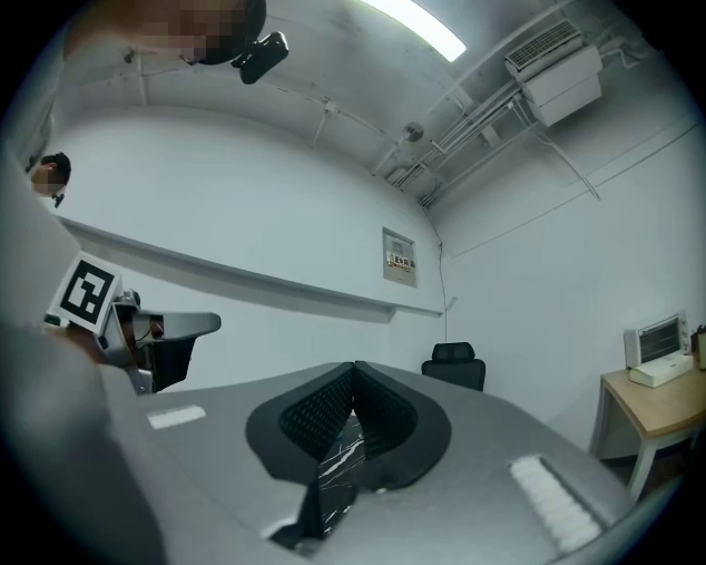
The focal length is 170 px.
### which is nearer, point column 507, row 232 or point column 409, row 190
Point column 507, row 232 is nearer the lens.

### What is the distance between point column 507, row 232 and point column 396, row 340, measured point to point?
I'd say 1.46 meters.

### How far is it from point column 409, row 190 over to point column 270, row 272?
Looks like 1.99 meters.

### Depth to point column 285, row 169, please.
Somewhere near 1.21 meters.

